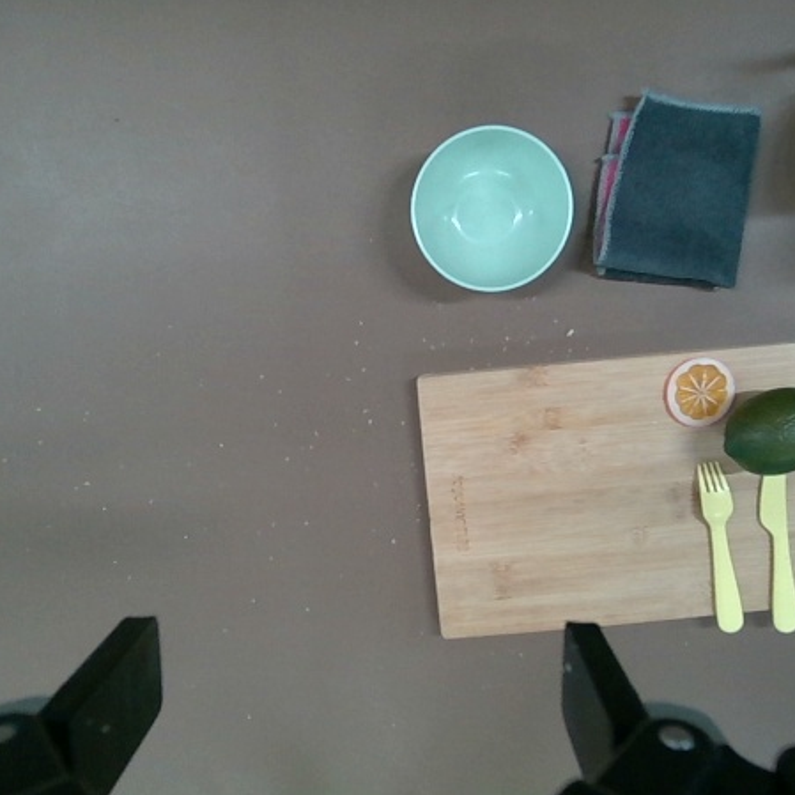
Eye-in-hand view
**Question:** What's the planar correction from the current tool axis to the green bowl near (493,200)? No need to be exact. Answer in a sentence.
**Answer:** Correction is 78 mm right and 164 mm up.

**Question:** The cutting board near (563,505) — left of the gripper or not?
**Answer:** Nope.

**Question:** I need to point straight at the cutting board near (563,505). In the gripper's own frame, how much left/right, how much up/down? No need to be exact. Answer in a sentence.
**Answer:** Move 143 mm right and 88 mm down.

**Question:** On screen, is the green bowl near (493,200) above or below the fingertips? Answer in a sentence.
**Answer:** In the frame, the green bowl near (493,200) is above the fingertips.

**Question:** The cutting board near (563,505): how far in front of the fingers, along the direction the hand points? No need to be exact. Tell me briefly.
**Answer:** 413 mm or so.

